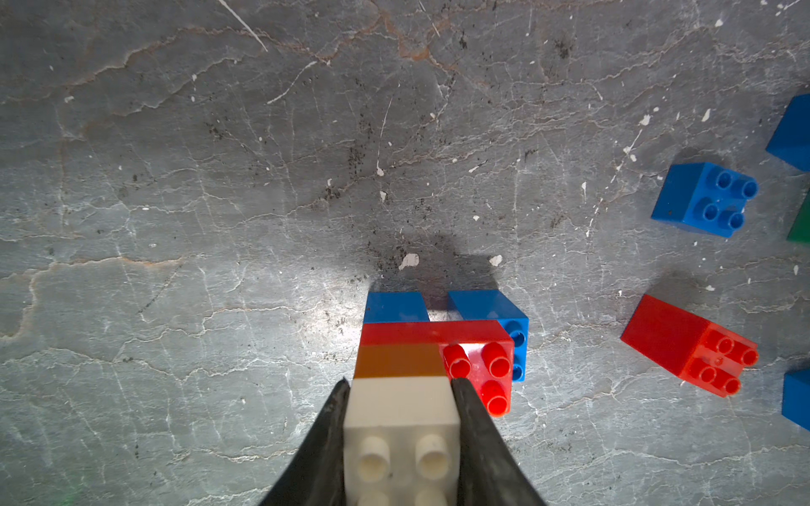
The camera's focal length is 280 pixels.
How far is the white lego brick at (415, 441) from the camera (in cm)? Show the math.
True span ≈ 2.7 cm
Edge pixels: (344, 441), (459, 441)
Span in pixels = 459 − 344 = 115 px
Distance from the camera = focal length × true span / span in pixels = 280 × 2.7 / 115 = 6.6 cm
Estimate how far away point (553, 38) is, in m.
0.134
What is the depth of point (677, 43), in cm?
13.6
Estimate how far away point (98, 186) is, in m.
0.140
